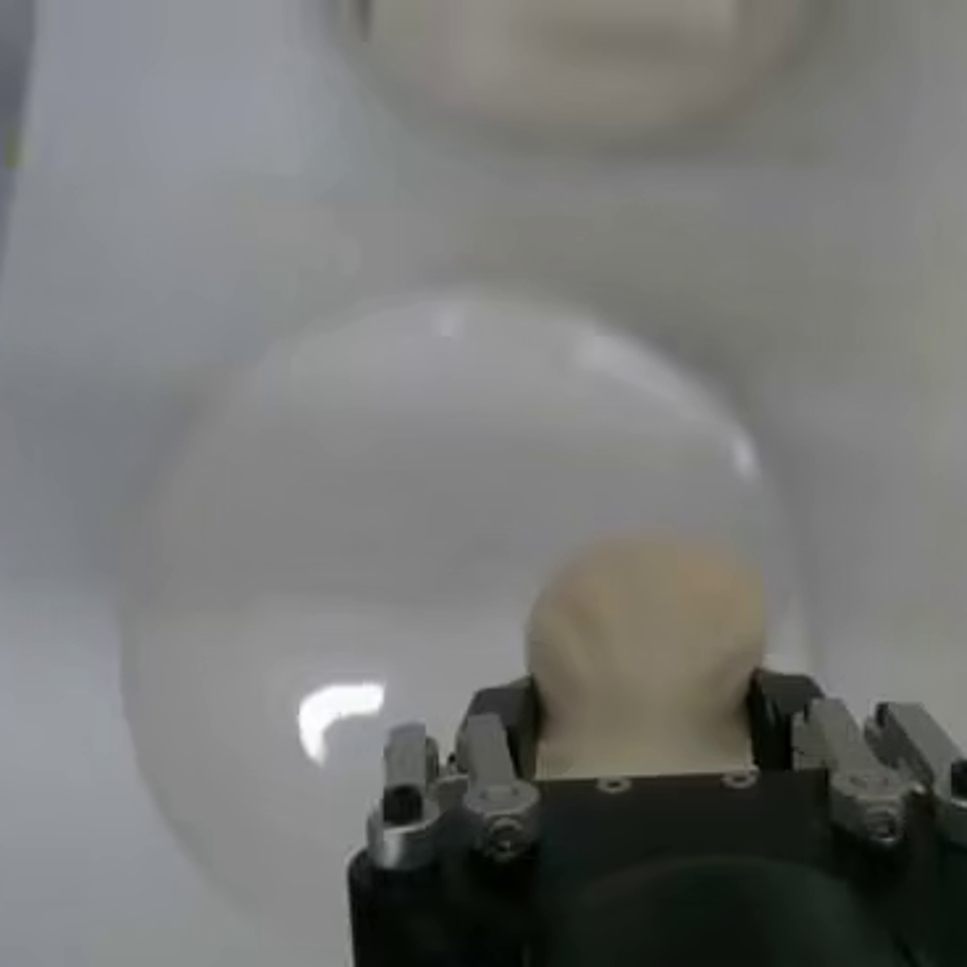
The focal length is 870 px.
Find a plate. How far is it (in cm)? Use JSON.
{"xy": [279, 582], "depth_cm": 39.8}
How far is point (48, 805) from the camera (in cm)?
37.5
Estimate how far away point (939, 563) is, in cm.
47.0
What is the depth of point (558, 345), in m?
0.419
